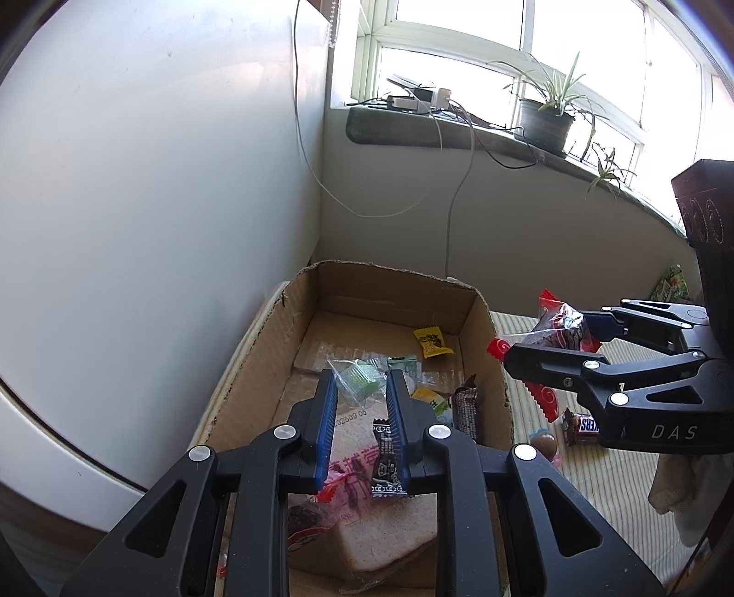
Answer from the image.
What is the depth value of the cardboard box @ 478,317? Answer in cm. Leave out the unit.
24.1
From where this photo was taken, how far away is the green candy @ 360,377? Answer in cm. Leave out the unit.
11.2
I need to know if the point at 374,339 is closer than 11 centimetres to the camera.
No.
How far is the point at 374,340 from me, looking through this camera? Answer in cm. Leave out the unit.
26.9
Distance of the point at 182,169 from the lens? Answer in cm. Leave out the unit.
15.3
depth from camera for the point at 357,293
Answer in cm. Leave out the unit.
27.9
How far from the point at 182,169 is the cardboard box @ 478,317? Answer in cm. Leave out the unit.
26.8
How far is the point at 236,321 from the green candy @ 360,377? Answer in cm. Leave out the unit.
22.3
